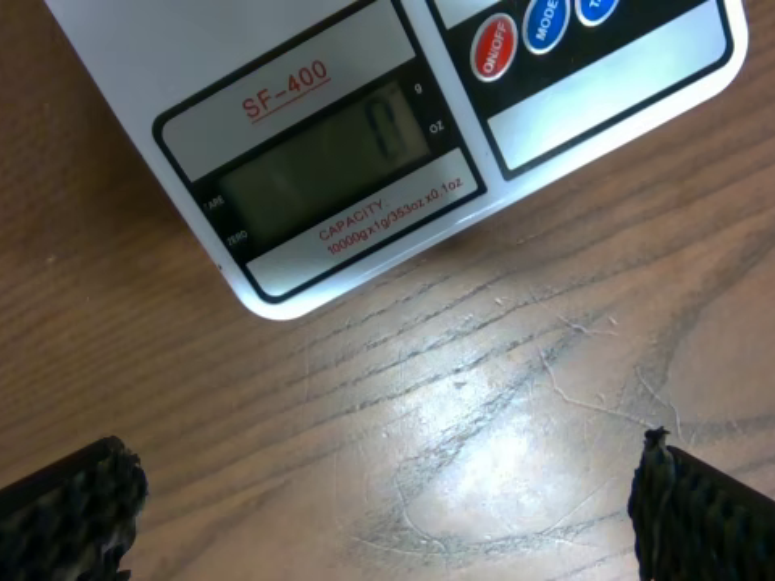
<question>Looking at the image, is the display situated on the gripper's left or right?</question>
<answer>left</answer>
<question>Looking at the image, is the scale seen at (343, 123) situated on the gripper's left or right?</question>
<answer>left</answer>
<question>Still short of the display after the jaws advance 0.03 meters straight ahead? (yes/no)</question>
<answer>yes</answer>
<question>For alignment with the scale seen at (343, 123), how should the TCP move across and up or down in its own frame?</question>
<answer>left 0.01 meters; up 0.05 meters</answer>
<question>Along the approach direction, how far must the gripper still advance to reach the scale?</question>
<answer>0.07 meters</answer>
